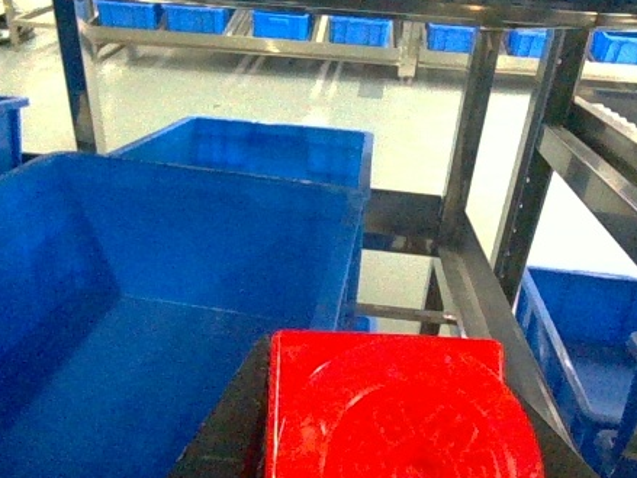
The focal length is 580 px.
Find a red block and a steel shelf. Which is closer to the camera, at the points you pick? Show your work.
Red block: pixel (396, 459), depth ≈ 6.5 cm
Steel shelf: pixel (475, 154), depth ≈ 94.5 cm
Compare the depths: 6.5 < 94.5
Answer: red block
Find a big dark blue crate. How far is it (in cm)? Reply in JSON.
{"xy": [55, 330], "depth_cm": 58.1}
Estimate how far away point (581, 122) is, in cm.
82.7
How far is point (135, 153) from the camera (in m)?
0.77
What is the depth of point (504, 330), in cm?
67.0
